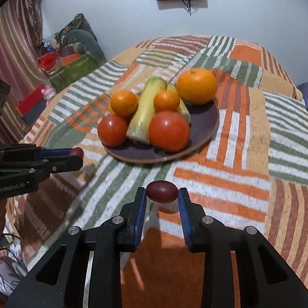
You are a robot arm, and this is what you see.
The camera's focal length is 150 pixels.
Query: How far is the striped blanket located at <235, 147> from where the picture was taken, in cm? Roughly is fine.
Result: 18 cm.
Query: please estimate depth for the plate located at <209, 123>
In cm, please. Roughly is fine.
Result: 20 cm.
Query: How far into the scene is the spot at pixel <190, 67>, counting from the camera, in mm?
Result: 346 mm.
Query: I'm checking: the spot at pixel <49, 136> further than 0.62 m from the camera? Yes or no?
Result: No.
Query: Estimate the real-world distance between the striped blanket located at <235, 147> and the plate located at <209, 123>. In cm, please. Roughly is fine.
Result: 5 cm.
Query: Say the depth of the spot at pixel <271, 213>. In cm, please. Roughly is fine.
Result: 11 cm.
